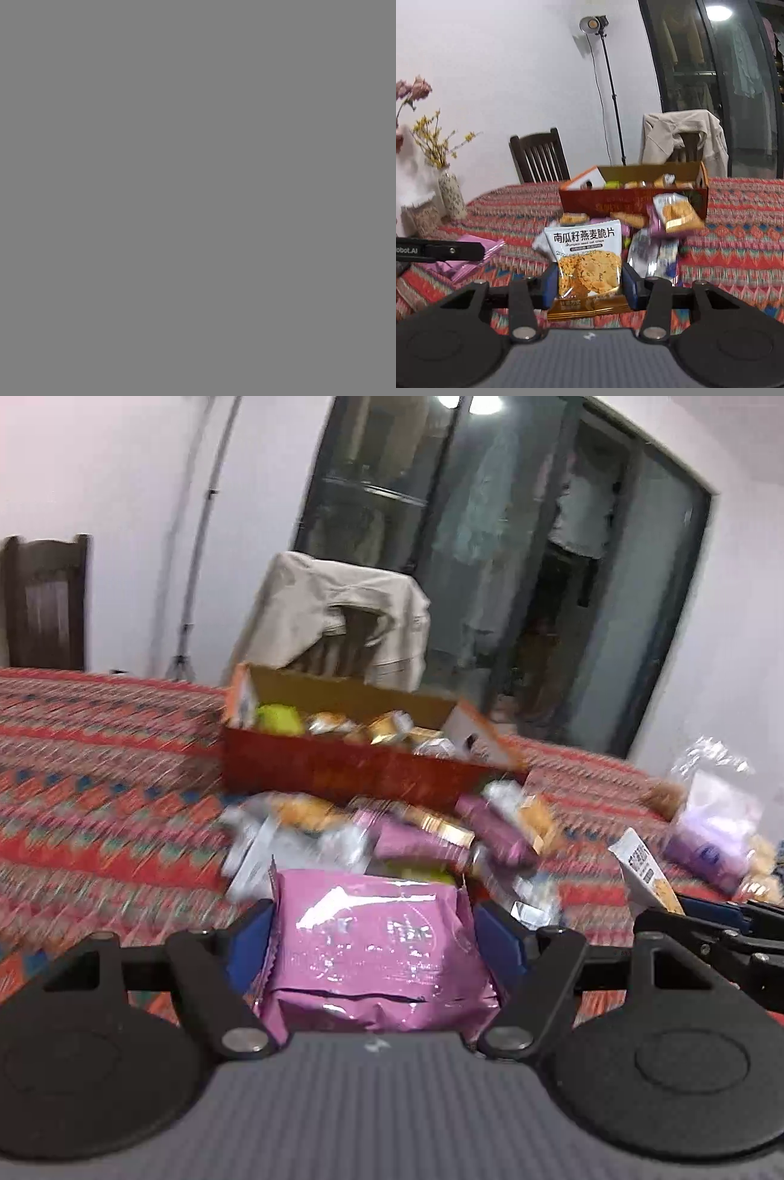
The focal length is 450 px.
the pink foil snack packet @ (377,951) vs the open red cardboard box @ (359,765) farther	the open red cardboard box
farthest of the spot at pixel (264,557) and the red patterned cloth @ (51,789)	the spot at pixel (264,557)
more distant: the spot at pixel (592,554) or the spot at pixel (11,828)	the spot at pixel (592,554)
